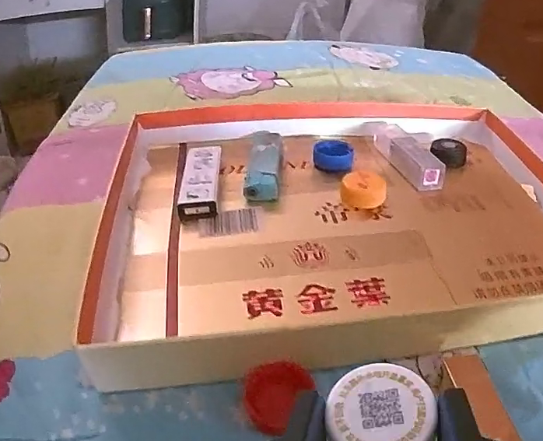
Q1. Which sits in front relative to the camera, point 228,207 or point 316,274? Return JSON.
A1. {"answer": "point 316,274"}

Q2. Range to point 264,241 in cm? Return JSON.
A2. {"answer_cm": 27.7}

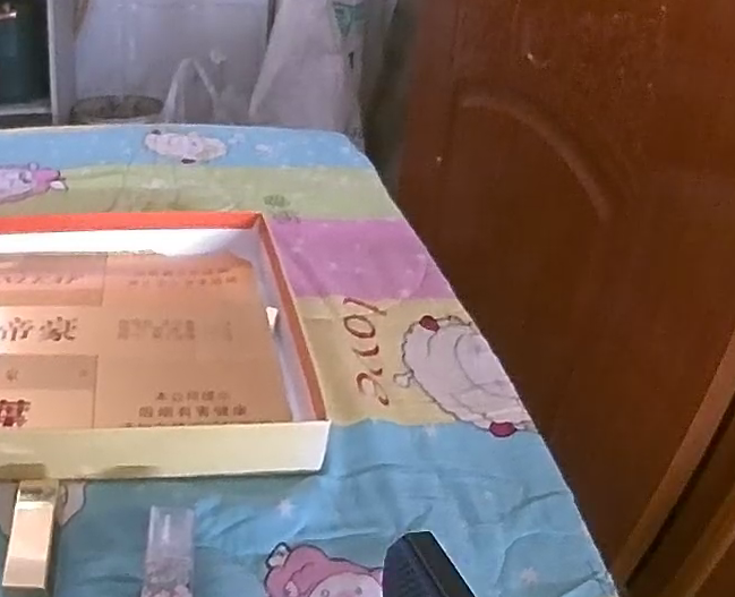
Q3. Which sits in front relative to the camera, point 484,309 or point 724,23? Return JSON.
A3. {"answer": "point 724,23"}

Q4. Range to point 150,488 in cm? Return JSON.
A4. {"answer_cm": 30.0}

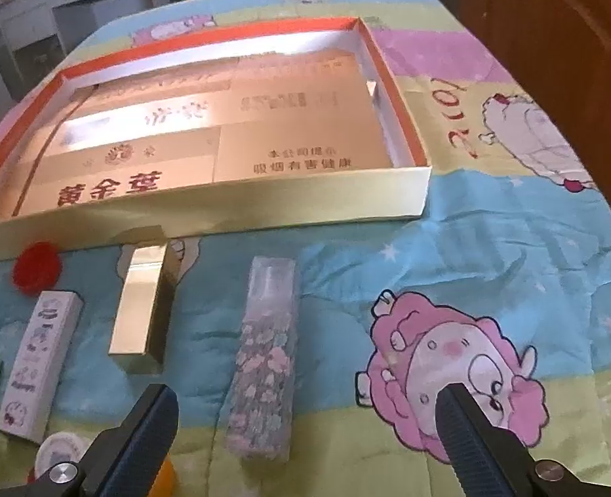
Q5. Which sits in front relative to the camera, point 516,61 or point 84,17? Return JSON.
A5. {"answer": "point 516,61"}

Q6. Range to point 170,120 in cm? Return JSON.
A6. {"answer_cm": 27.4}

